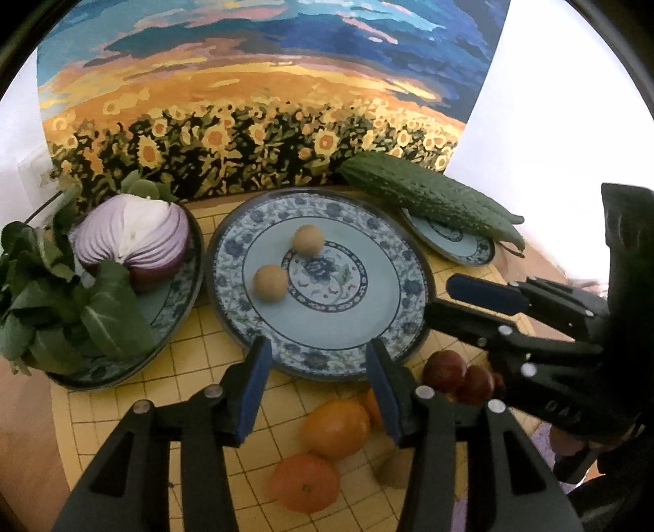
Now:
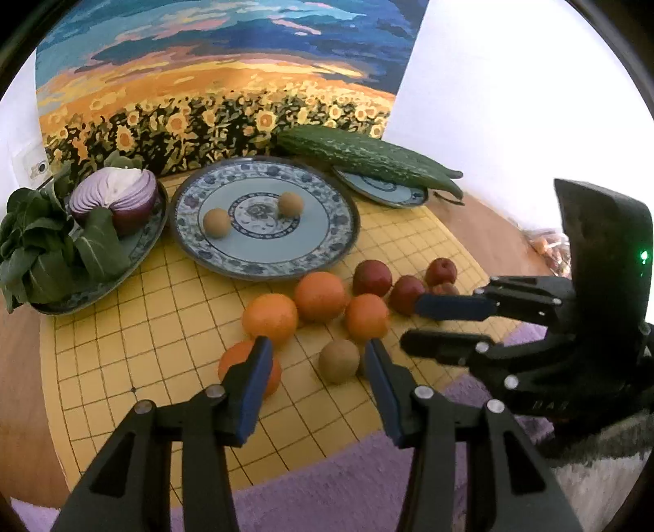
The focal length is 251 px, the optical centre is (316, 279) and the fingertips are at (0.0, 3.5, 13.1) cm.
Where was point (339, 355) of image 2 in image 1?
[403, 464]
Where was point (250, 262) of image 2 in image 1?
[312, 348]
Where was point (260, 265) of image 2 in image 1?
[323, 352]
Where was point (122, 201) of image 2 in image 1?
[142, 253]
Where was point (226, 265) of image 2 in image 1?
[282, 353]
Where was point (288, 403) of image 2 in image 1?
[344, 506]
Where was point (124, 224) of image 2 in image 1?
[145, 283]
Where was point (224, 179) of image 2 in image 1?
[274, 216]
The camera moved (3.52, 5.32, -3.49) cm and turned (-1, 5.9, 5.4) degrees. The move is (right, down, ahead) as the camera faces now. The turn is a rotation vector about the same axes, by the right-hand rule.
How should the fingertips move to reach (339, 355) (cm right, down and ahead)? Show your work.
In image 1: (403, 464)
Lens distortion: too large to triangulate
Depth ≈ 14.4 cm
Right of the camera ≈ 1.4 cm
Down from the camera ≈ 4.5 cm
From the fingertips = (right, down, depth) − fingertips = (1.4, 4.5, 14.4) − (0.0, 3.5, 13.1) = (1.4, 1.0, 1.3) cm
Would the fingertips close on that exact spot? maybe
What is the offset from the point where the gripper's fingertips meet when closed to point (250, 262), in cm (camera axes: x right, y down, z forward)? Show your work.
In image 1: (312, 348)
Lens distortion: small
With the camera's turn undone = (312, 348) rotated by (1, -5.9, -5.4) degrees = (292, 345)
Parallax in y = 345 − 262 = 83 px
Pixels from centre = 345 − 279 = 66 px
Depth = (focal length × move down − pixels from centre × move ahead) ÷ parallax = (251 × 5.32 − 66 × (-3.49)) ÷ 83 = (1335.32 − (-230.34)) ÷ 83 = 1565.66 ÷ 83 = 18.9 cm
Right of the camera = (x − centre x) × depth ÷ focal length = (250 − 316) × 18.9 ÷ 251 = -5.0 cm
Down from the camera = (y − centre y) × depth ÷ focal length = (262 − 279) × 18.9 ÷ 251 = -1.3 cm
From the fingertips = (right, down, depth) − fingertips = (-5.0, -1.3, 18.9) − (0.0, 3.5, 13.1) = (-5.0, -4.8, 5.8) cm
Would the fingertips close on that exact spot? no
